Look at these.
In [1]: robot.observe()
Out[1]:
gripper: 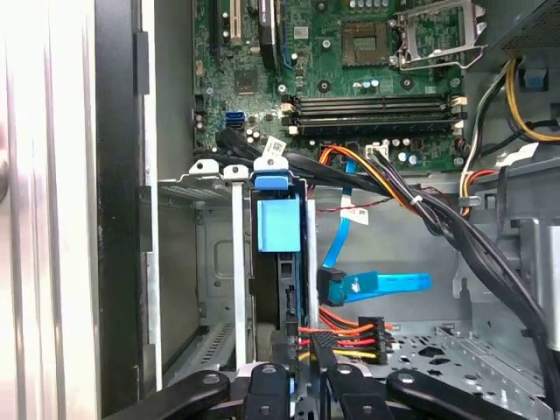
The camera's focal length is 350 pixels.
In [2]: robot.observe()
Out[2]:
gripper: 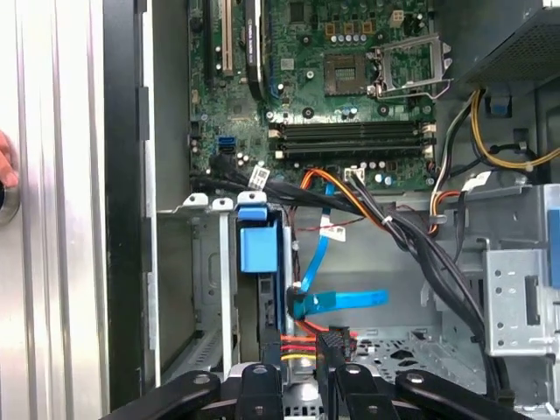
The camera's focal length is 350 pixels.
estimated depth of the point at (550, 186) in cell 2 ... 19.9cm
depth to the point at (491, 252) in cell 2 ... 20.0cm
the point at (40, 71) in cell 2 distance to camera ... 38.3cm
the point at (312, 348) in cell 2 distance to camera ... 20.9cm
